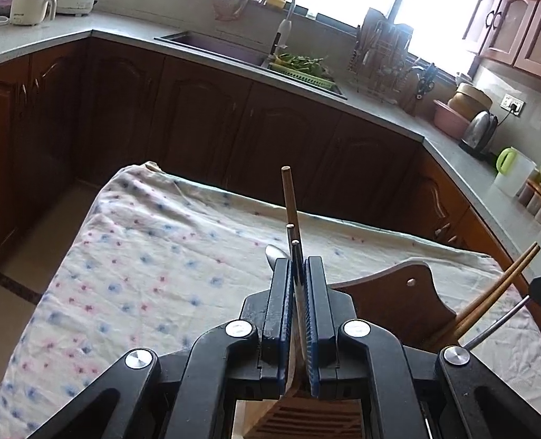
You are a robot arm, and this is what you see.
Distance, the surface at (x=188, y=238) to the surface at (x=495, y=85)? Answer in cm.
190.2 centimeters
how far away is the surface at (x=147, y=309) from the surface at (x=189, y=141)
Answer in cm.
104.9 centimeters
i need the depth for the surface at (x=189, y=141)
Answer in cm.
125.9 centimeters
Find which of the surface at (x=44, y=138) and the surface at (x=147, y=309) lies farther from the camera.
The surface at (x=44, y=138)
Find the distance between the surface at (x=495, y=85) and the camera. Answer in cm.
143.3 centimeters
Work out how far the surface at (x=31, y=46) is from the camera's viewpoint. Answer in cm.
69.2 centimeters
